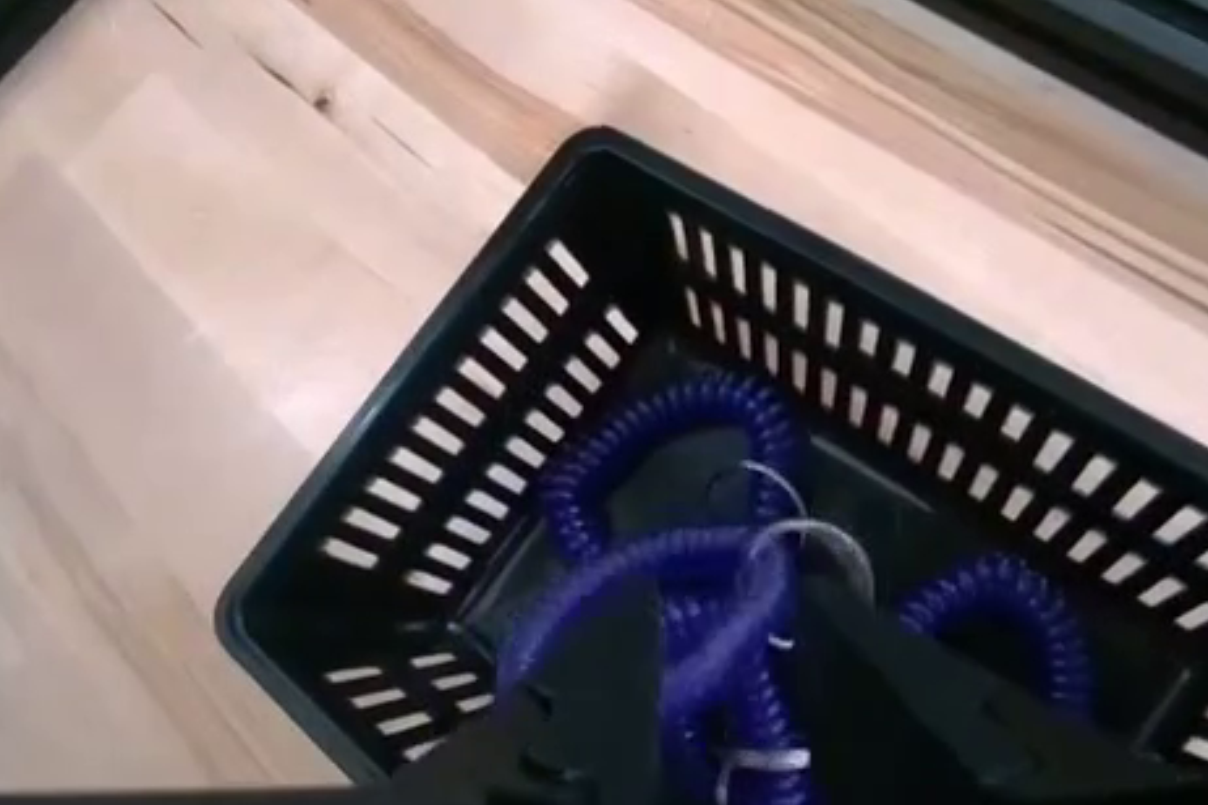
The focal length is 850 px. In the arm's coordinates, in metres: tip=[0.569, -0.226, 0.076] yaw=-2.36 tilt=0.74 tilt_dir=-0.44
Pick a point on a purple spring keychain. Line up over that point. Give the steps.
Purple spring keychain: pixel (683, 657)
Spot straight below the gripper: (782, 642)
Gap right in the image ≈ -0.016 m
Gap up in the image ≈ -0.002 m
Image right, in the arm's axes = (cos(yaw), sin(yaw)) = (cos(-2.36), sin(-2.36)) = (-0.710, -0.704)
Image up, in the arm's axes = (-sin(yaw), cos(yaw)) = (0.704, -0.710)
Move = gap right × image right + gap up × image up = -0.016 × (-0.710, -0.704) + (-0.002) × (0.704, -0.710) = (0.010, 0.013) m
Target = tip + move = (0.569, -0.226) + (0.010, 0.013) = (0.579, -0.213) m
Length of the move = √(0.010² + 0.013²) = 0.016 m
Lined up to begin with (within 0.02 m)? 0.016 < 0.02, so yes
